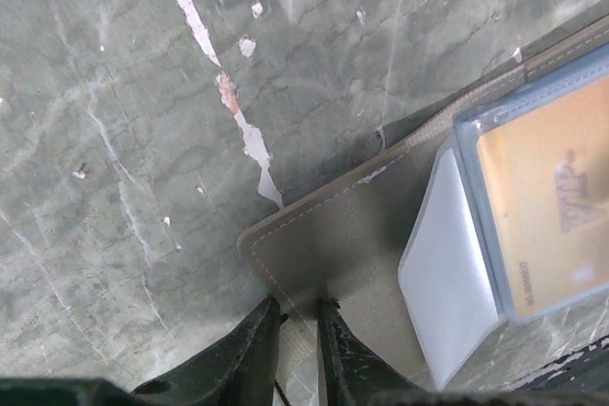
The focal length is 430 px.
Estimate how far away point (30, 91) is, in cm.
9.9
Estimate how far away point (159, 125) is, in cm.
11.0
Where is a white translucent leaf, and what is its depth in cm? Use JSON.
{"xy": [449, 264], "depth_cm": 15.5}
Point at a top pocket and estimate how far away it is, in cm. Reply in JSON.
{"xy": [568, 189], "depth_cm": 14.1}
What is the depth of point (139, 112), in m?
0.108
